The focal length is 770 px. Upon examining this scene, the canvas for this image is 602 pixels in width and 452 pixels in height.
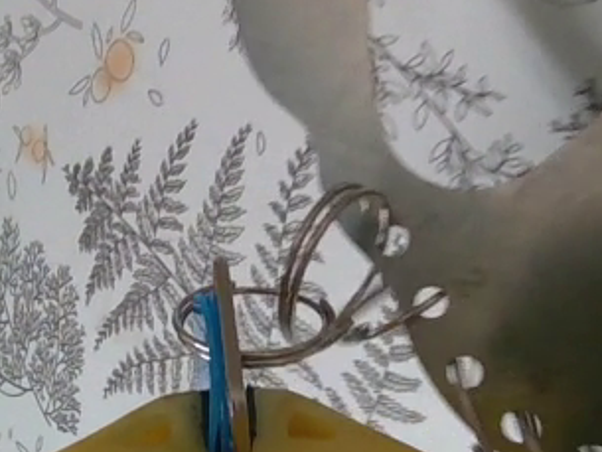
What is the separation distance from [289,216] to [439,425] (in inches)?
2.05

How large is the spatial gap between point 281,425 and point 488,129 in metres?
0.08

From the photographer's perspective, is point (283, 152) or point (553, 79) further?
point (283, 152)

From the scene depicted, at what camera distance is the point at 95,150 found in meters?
0.21

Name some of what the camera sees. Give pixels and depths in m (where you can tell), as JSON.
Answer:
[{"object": "keys", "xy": [218, 360], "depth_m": 0.084}, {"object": "keyring", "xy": [301, 257]}]

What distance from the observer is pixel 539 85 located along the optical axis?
5.46 inches

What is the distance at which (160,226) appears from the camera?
0.642 feet

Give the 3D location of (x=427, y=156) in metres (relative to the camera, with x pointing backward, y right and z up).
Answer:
(-0.151, 0.024, 0.014)

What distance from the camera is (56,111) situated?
0.737 feet

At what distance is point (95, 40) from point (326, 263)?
102 millimetres

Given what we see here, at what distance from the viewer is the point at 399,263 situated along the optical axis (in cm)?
15.5

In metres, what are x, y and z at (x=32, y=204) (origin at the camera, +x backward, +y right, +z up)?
(-0.231, -0.083, 0.006)

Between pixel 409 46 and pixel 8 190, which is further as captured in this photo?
pixel 8 190

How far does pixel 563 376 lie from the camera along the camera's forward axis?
5.36 inches

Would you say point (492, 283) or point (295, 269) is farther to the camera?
point (295, 269)

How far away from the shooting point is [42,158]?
0.748 ft

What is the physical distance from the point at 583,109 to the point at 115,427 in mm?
94

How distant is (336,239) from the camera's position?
0.16m
